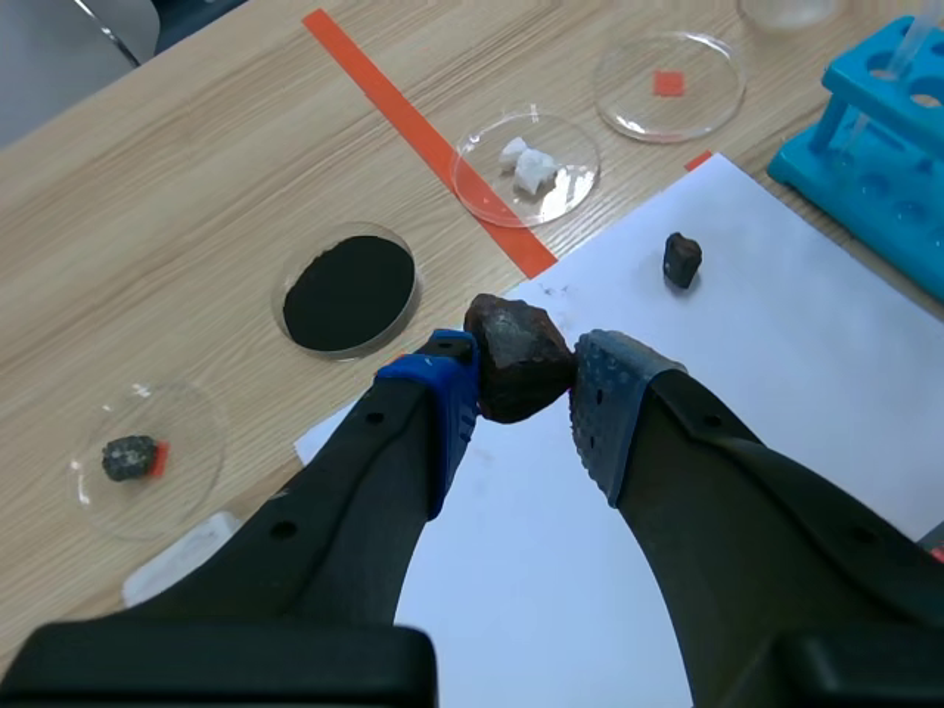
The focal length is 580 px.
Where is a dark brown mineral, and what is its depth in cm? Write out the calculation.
Pixel: (515, 356)
Edges: (511, 300), (534, 414)
Apparent span = sqrt((534 - 511)**2 + (414 - 300)**2) = 116 px
Physical span ~ 2.9 cm
Distance = focal length * physical span / apparent span = 580 * 2.9 / 116 = 14.5 cm
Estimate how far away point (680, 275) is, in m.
0.300
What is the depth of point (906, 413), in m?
0.263
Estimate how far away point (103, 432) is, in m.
0.340
